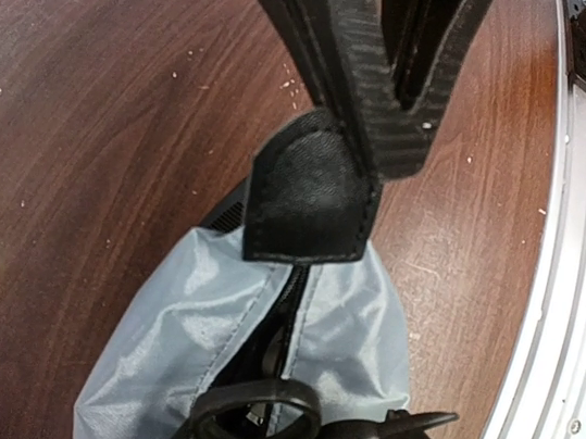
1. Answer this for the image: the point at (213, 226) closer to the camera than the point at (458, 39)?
Nope
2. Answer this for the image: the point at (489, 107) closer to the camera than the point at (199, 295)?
Nope
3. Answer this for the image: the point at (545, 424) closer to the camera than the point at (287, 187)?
Nope
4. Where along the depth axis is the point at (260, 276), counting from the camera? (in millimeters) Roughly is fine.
Around 88 mm
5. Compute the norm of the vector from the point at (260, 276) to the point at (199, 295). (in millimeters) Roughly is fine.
Around 16 mm
